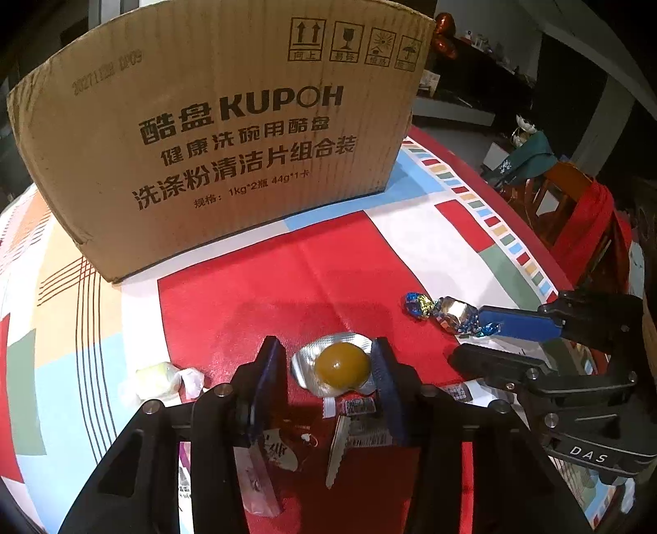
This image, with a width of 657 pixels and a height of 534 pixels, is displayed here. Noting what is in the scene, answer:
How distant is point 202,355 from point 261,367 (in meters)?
0.050

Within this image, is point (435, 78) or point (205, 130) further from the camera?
point (435, 78)

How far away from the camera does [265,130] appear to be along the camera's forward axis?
11.0 centimetres

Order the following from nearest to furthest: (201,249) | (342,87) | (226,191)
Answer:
(342,87)
(226,191)
(201,249)

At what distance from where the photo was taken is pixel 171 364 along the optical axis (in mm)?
108

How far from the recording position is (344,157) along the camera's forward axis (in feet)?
0.498

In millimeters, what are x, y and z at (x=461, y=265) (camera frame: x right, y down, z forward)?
(104, -10, 173)

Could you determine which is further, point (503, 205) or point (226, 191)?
point (503, 205)

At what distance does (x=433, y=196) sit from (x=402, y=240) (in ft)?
0.258

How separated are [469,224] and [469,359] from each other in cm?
13.9

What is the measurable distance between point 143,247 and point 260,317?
8.8 centimetres

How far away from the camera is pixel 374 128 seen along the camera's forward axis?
14.0cm

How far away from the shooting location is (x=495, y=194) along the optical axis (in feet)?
0.767

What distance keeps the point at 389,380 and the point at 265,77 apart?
140 mm

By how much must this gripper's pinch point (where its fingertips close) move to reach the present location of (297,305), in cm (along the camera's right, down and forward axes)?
(-1.6, -2.0, 1.2)

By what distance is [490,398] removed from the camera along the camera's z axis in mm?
103

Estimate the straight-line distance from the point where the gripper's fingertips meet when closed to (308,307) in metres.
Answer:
0.024

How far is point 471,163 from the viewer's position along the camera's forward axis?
183.4 cm

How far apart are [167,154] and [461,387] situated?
185 mm

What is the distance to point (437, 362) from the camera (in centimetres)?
13.1

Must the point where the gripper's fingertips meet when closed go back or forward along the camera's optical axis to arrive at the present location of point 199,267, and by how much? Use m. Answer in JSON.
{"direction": "forward", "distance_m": 0.019}

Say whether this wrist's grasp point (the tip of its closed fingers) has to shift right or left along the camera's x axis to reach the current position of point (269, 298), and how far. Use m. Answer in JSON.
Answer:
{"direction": "left", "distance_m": 0.032}

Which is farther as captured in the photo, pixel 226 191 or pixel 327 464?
pixel 226 191

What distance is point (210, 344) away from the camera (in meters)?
0.124

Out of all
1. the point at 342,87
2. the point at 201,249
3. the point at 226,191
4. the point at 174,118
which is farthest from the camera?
the point at 201,249

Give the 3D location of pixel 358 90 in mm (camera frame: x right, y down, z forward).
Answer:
(18, -105, 111)

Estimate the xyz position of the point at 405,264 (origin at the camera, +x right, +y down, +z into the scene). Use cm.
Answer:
(5.5, -1.0, 16.7)
